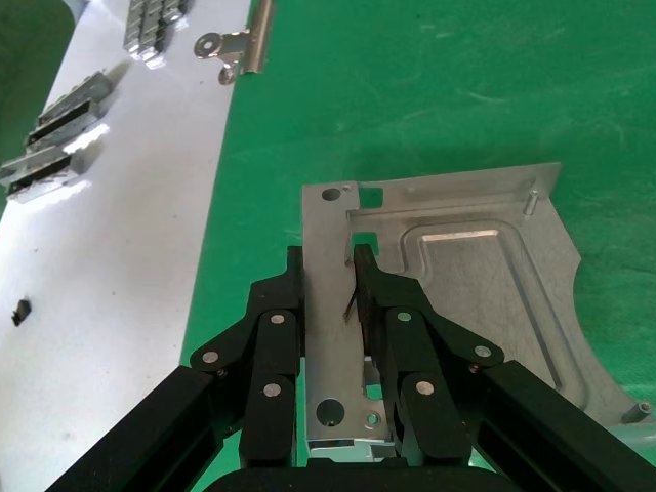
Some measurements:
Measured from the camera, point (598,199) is 0.211 meters away.
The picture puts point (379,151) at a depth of 0.263 meters.
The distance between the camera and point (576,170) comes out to 0.219 meters.
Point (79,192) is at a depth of 0.553 meters.
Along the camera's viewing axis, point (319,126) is 0.289 meters out.
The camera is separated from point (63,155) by 0.571 meters.
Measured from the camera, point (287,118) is 0.303 meters away.
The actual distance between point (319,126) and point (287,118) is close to 0.027 meters.
